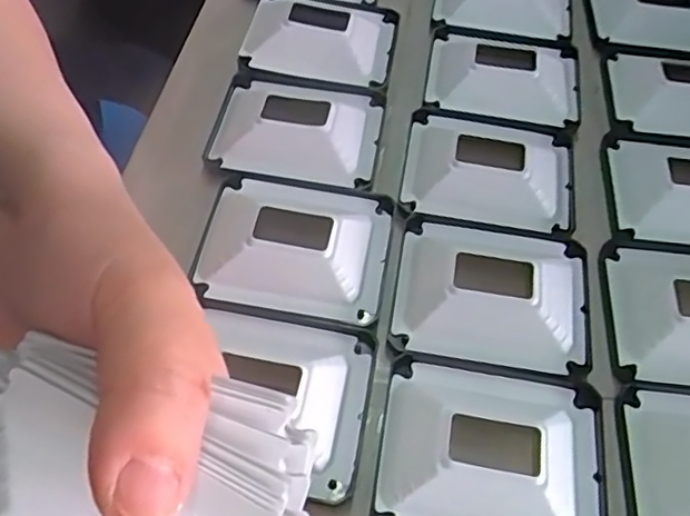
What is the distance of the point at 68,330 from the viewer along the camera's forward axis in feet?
0.493

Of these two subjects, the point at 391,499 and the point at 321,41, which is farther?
the point at 321,41

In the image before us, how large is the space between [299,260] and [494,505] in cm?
11.7

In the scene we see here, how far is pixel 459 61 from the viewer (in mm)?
363

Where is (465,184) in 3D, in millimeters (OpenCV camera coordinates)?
(55, -34, 307)

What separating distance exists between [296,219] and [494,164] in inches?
3.78

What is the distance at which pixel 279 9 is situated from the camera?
0.369m

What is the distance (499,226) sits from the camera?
298 mm

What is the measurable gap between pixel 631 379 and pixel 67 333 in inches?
8.30

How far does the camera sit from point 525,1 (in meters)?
0.394

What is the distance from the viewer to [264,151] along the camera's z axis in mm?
308

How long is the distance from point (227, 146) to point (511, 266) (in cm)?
14.0

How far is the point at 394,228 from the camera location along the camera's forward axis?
303 mm

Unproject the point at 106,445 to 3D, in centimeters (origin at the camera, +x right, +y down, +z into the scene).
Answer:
(-4.4, 3.4, 12.3)

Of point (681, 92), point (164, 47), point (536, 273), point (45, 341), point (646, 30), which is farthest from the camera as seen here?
point (164, 47)

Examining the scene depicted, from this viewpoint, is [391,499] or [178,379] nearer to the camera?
[178,379]

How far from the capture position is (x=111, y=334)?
0.460ft

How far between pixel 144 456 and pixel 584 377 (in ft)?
0.615

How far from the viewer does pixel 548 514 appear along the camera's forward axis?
0.225m

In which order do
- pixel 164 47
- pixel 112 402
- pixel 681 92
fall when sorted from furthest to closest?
pixel 164 47 → pixel 681 92 → pixel 112 402

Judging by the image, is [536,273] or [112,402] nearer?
[112,402]

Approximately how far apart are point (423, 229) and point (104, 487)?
0.202 m

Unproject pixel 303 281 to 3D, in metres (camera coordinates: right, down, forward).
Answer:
(-0.017, 0.010, 0.272)
